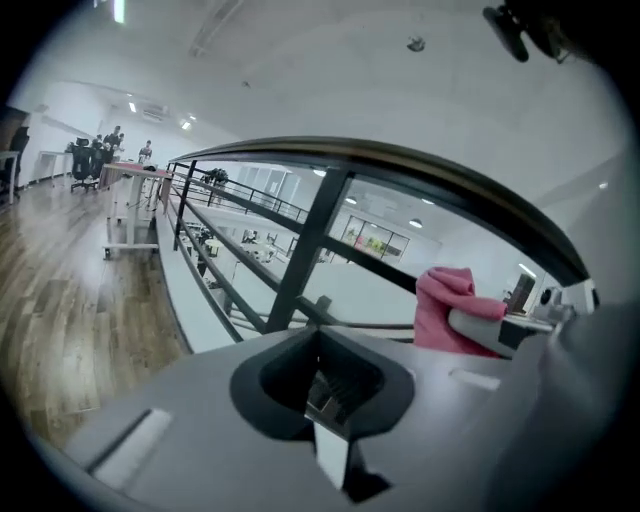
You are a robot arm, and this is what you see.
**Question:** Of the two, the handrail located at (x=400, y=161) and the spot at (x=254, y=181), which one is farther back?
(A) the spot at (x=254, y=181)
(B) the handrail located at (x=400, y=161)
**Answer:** A

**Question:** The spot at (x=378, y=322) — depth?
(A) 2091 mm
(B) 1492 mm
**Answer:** B

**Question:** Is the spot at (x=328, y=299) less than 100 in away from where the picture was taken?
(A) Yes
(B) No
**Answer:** A

